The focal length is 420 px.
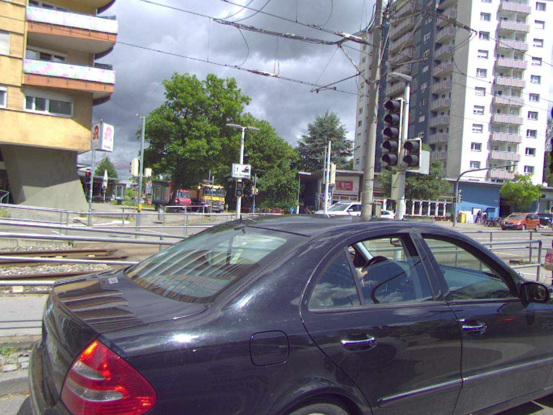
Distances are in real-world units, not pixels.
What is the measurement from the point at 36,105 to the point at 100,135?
8.43 metres

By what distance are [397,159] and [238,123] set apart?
24399 millimetres

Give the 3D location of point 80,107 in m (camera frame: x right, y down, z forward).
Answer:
(-11.47, -5.57, 23.45)

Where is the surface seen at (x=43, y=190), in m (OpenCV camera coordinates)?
(-13.69, -0.94, 23.44)

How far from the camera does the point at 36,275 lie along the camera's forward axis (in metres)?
7.59

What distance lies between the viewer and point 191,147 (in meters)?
28.8

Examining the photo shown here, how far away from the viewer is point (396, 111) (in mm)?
8847

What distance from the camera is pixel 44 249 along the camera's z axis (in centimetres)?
1074

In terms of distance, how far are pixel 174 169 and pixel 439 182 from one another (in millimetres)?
33900

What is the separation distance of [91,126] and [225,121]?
10.6 metres

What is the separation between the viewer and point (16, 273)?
24.1 feet

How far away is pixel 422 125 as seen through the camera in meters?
74.7

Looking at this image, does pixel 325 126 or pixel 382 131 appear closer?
pixel 382 131

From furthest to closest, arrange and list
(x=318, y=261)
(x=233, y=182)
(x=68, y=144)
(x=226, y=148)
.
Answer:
(x=233, y=182)
(x=226, y=148)
(x=68, y=144)
(x=318, y=261)

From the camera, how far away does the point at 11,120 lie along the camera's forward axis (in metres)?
21.5

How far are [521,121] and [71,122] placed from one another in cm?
6952

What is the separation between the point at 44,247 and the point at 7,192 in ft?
59.5

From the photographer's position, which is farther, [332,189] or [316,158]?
[316,158]

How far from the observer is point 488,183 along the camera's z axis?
213 feet

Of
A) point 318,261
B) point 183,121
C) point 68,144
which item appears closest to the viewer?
point 318,261

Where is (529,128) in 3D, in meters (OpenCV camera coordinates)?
(40.25, -12.17, 71.03)

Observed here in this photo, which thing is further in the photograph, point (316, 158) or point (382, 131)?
point (316, 158)

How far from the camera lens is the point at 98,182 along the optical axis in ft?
163
